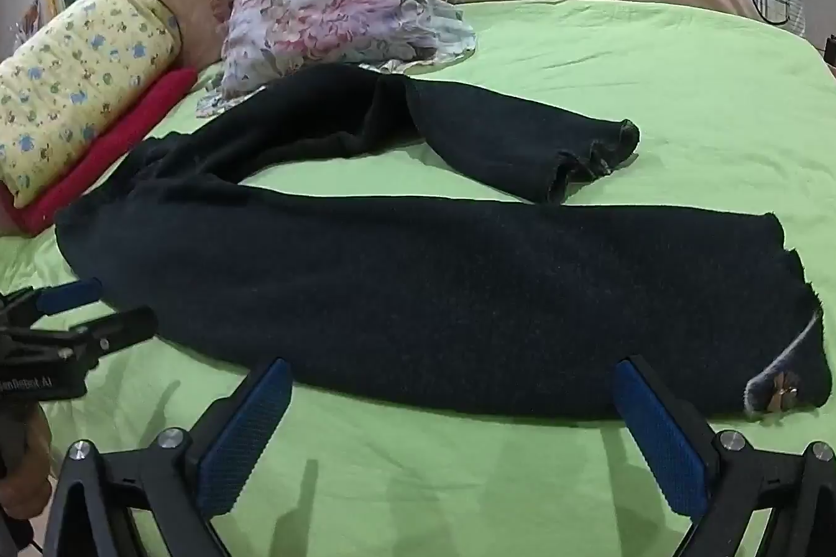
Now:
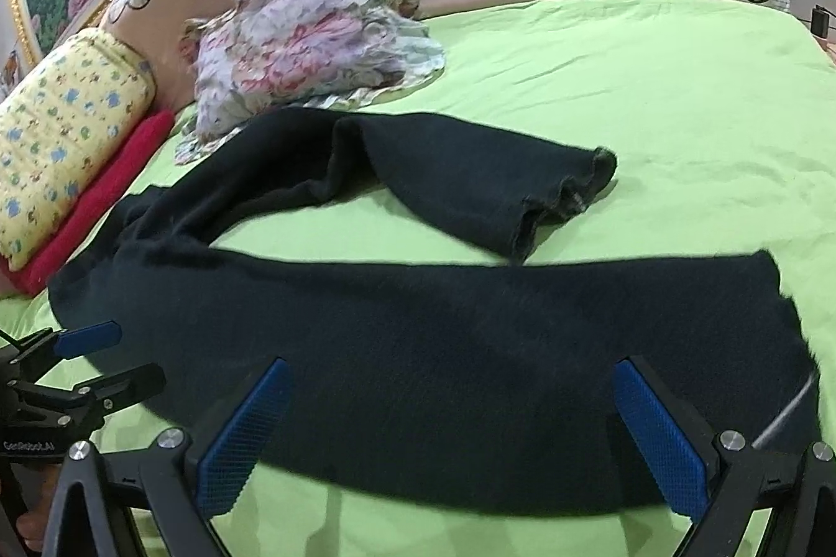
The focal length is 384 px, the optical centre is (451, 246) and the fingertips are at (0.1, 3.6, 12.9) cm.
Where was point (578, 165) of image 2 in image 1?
[605, 134]
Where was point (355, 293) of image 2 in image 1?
[392, 224]
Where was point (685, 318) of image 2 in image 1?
[702, 258]
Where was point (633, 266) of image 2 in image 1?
[657, 213]
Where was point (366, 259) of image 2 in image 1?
[405, 193]
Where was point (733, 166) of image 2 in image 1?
[742, 155]
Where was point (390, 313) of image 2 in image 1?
[426, 241]
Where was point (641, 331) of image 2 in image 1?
[661, 268]
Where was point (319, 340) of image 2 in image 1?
[350, 265]
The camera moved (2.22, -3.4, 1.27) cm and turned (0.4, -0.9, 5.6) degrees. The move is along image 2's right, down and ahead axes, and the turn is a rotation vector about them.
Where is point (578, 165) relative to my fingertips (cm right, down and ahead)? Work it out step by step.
Same point in image 1: (605, 134)
Lens distortion: too large to triangulate
Estimated depth ≈ 21.8 cm
Right of the camera ≈ 7.6 cm
Down from the camera ≈ -4.8 cm
Offset = (right, down, depth) - fingertips = (7.6, -4.8, 21.8) - (0.1, 3.6, 12.9) = (7.5, -8.4, 8.9) cm
Between the fingers? no
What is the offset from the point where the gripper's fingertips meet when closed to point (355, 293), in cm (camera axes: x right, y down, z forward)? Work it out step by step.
Same point in image 1: (392, 224)
Lens distortion: small
Corrected for the turn = (392, 224) rotated by (-0.4, 0.9, -5.6) degrees = (396, 232)
Parallax in y = 232 - 293 = -61 px
Pixels from centre = 232 - 246 = -14 px
Depth = (focal length · move down - pixels from centre · move ahead) / parallax = (384 · (-3.4) - (-14) · 1.27) / (-61) = (-1305.6 - (-17.78)) / (-61) = -1287.82 / (-61) = 21.1 cm
Right of the camera ≈ -5.5 cm
Down from the camera ≈ 2.7 cm
Offset = (right, down, depth) - fingertips = (-5.5, 2.7, 21.1) - (0.1, 3.6, 12.9) = (-5.6, -0.9, 8.2) cm
Between the fingers? no
